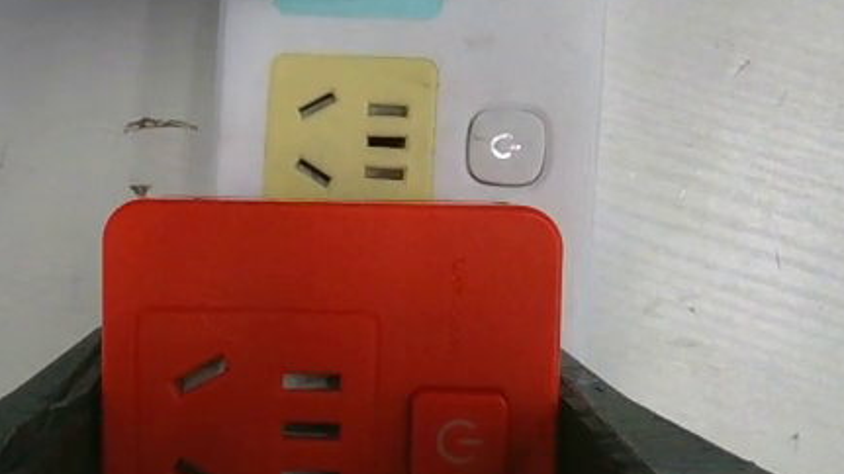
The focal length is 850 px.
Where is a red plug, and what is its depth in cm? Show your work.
Pixel: (329, 333)
Opposite edges: (103, 424), (554, 430)
Size in pixels = √((554 - 103)² + (430 - 424)²) = 451 px
Actual size ≈ 5.8 cm
Depth = focal length · actual size / size in pixels = 850 · 5.8 / 451 = 10.9 cm
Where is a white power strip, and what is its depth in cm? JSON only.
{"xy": [490, 12], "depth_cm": 16.7}
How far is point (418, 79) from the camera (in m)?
0.168
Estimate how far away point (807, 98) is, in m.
0.189
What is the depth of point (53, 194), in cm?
21.1
